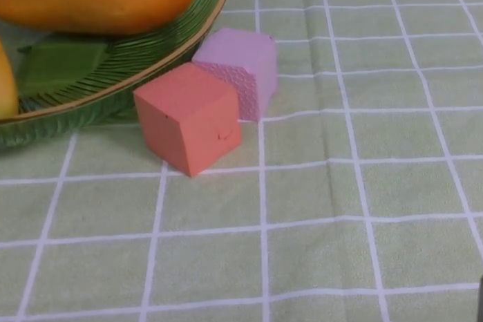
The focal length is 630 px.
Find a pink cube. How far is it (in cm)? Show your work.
Pixel: (237, 52)
Opposite edges: (216, 31), (271, 95)
Span in pixels = √((271 - 216)² + (95 - 31)²) = 84 px
True span ≈ 4.8 cm
Distance from the camera = focal length · true span / span in pixels = 630 · 4.8 / 84 = 36.0 cm
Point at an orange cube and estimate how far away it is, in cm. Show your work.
Pixel: (184, 102)
Opposite edges: (146, 142), (237, 94)
Span in pixels = √((237 - 146)² + (142 - 94)²) = 103 px
True span ≈ 5.6 cm
Distance from the camera = focal length · true span / span in pixels = 630 · 5.6 / 103 = 34.3 cm
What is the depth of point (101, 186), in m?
0.321
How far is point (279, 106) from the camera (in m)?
0.377
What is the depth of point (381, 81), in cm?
39.9
